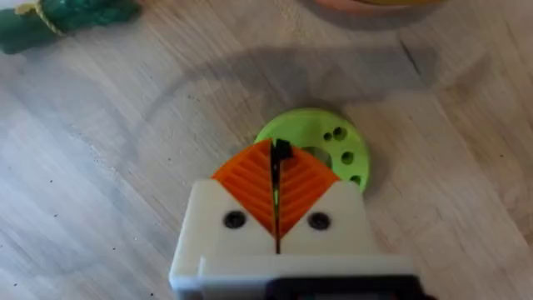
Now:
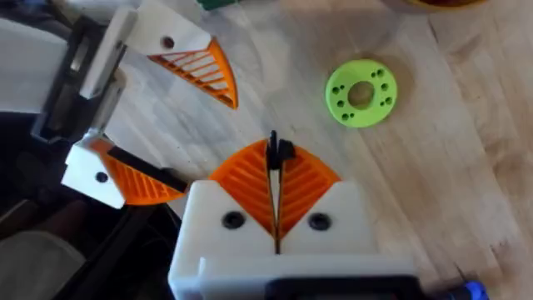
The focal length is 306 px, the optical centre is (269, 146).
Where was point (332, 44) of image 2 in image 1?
[245, 92]
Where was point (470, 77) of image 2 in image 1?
[482, 123]
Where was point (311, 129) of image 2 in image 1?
hidden
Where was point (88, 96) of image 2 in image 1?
out of view
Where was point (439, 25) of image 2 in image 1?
[418, 46]
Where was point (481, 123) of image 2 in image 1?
[513, 195]
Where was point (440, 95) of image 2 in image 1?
[439, 157]
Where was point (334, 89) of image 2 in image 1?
hidden
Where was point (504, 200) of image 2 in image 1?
out of view
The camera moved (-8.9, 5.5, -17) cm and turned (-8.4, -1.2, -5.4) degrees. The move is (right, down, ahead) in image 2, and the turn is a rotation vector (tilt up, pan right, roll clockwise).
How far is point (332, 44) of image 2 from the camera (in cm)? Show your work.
Same point in image 1: (245, 92)
Lens distortion: small
Without the rotation = (245, 92) rotated by (8.4, 1.2, 5.4) degrees = (258, 42)
Disparity in x = 258 - 332 = -74 px
Pixels from centre = 258 - 269 = -11 px
Depth = (focal length * move right - pixels from centre * move ahead) / disparity = (306 * (-8.9) - (-11) * (-17)) / (-74) = (-2723.4 - 187) / (-74) = -2910.4 / (-74) = 39.3 cm
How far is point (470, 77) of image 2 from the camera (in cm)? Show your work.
Same point in image 1: (482, 123)
Lens distortion: small
Without the rotation = (482, 123) rotated by (8.4, 1.2, 5.4) degrees = (499, 98)
Disparity in x = 499 - 470 = 29 px
Pixels from centre = 499 - 269 = 230 px
Depth = (focal length * move right - pixels from centre * move ahead) / disparity = (306 * (-8.9) - 230 * (-17)) / 29 = (-2723.4 - (-3910)) / 29 = 1186.6 / 29 = 40.9 cm
